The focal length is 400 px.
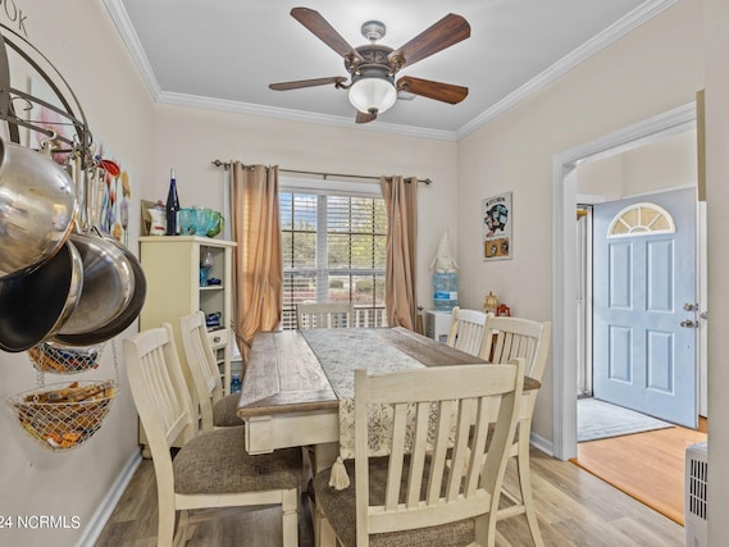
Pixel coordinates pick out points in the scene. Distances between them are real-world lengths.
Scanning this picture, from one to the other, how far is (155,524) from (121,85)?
7.96 ft

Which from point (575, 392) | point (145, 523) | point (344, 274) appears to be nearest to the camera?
point (145, 523)

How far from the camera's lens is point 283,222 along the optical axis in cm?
372

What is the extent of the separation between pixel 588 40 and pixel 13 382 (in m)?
3.27

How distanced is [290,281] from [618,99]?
2.83 m

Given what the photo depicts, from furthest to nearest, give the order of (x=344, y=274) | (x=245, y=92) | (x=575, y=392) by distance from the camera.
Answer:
1. (x=344, y=274)
2. (x=245, y=92)
3. (x=575, y=392)

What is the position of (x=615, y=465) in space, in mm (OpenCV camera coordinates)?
(1650, 1262, 2596)

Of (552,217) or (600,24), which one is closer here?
(600,24)

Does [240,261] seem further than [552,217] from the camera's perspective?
Yes

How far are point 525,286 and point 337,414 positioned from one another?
88.5 inches

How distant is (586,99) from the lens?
2553 mm

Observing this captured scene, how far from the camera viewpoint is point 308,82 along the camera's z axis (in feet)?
7.16

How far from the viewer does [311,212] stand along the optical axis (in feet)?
12.5

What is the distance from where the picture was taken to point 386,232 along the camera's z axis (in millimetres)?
3964

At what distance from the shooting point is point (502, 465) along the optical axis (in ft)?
3.90

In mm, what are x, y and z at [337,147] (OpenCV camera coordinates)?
(-249, -1176, 3776)

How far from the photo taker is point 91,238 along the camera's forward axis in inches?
38.7

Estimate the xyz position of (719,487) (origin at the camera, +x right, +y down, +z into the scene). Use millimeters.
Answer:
(877, 528, 969)

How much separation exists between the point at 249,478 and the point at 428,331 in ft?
8.68

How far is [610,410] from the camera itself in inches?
144

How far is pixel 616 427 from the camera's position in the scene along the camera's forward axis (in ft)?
10.7

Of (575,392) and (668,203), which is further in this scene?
(668,203)

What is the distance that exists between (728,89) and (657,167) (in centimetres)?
319
